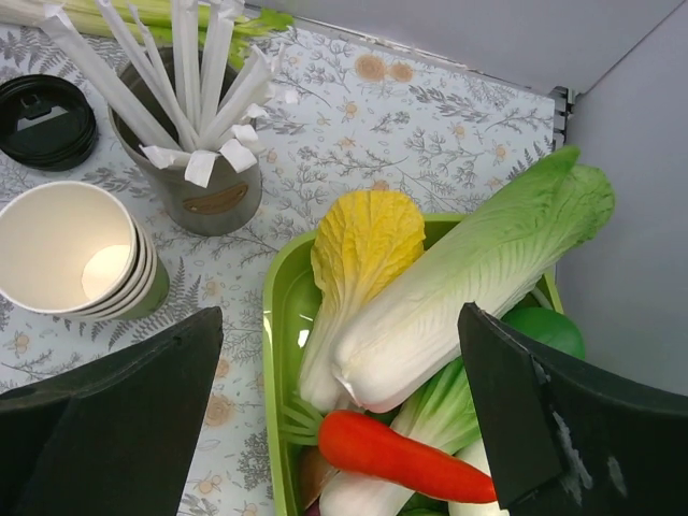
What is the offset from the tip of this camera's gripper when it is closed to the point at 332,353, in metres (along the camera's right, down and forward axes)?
(-0.007, 0.047, 0.161)

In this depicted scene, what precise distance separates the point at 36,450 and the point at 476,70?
635 millimetres

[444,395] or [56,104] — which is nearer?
[444,395]

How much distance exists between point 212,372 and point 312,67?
46.9cm

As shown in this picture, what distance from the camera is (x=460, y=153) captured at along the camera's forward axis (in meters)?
0.521

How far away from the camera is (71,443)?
2.68 inches

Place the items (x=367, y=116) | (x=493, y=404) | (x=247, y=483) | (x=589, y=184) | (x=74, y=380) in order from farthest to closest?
1. (x=367, y=116)
2. (x=247, y=483)
3. (x=589, y=184)
4. (x=493, y=404)
5. (x=74, y=380)

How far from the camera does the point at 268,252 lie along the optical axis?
1.484ft

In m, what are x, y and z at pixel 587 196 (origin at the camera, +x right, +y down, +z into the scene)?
(0.211, -0.058, 0.363)

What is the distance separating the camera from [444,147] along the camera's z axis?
0.519 metres

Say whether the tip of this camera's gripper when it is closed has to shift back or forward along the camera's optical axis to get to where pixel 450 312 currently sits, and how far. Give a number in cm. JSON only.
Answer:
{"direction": "forward", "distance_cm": 15.6}

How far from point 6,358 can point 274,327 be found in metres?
0.258

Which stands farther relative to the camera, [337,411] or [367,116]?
[367,116]

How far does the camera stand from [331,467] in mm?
334

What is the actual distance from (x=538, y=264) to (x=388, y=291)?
12.1 centimetres

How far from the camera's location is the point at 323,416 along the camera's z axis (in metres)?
0.354

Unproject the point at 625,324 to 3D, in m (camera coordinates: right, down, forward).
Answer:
(0.281, 0.062, 0.419)

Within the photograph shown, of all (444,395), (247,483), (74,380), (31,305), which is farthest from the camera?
(247,483)

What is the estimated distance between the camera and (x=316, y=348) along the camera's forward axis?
1.206 ft

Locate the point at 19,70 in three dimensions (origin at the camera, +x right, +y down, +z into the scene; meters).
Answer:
(-0.357, -0.211, 0.460)

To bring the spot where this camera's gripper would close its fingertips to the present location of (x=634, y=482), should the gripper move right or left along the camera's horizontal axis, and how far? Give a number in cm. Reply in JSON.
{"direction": "right", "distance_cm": 4.4}

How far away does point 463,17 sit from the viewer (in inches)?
19.77

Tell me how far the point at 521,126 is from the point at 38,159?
0.552 meters

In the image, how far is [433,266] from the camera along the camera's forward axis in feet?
1.077

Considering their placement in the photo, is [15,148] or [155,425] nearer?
[155,425]

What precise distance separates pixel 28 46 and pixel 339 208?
1.360 feet

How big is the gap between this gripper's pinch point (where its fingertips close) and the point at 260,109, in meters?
0.176
